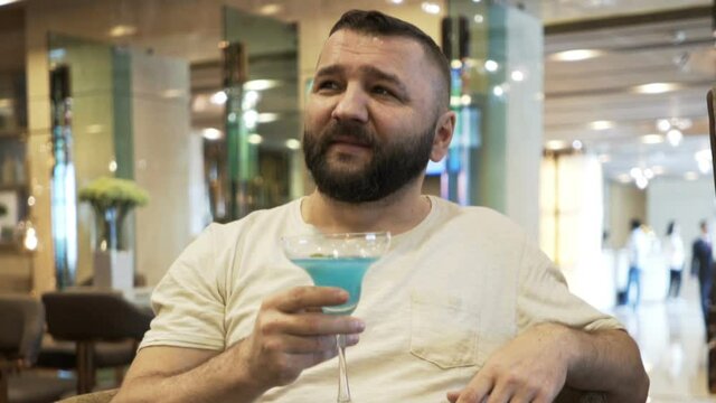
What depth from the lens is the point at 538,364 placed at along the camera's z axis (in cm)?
142

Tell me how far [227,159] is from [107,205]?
1.69 m

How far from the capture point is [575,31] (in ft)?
28.8

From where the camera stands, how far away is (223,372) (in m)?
1.33

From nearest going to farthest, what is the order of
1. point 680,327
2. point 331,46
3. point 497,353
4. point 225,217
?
point 497,353 → point 331,46 → point 225,217 → point 680,327

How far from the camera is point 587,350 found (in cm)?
153

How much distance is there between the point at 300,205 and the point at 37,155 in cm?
757

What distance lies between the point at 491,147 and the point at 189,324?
19.4ft

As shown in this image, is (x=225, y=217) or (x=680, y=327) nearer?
(x=225, y=217)

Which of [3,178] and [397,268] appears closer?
[397,268]

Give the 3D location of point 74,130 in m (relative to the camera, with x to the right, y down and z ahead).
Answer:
(-2.63, -0.66, 8.27)

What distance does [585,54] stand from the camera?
9906 millimetres

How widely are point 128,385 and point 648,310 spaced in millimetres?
15076

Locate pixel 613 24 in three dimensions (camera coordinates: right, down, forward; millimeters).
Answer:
(2424, -1682, 8469)

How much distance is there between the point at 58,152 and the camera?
8352 millimetres

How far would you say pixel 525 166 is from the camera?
767 cm

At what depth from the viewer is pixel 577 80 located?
11.8m

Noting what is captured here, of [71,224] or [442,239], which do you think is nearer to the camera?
[442,239]

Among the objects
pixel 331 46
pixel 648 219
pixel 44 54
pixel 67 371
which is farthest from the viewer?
pixel 648 219

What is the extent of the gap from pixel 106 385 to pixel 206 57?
14.8 ft

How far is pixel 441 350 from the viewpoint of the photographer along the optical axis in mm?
1614

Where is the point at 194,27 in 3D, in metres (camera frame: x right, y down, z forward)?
(-1.54, -1.64, 8.40)

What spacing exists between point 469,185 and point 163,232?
3432 mm
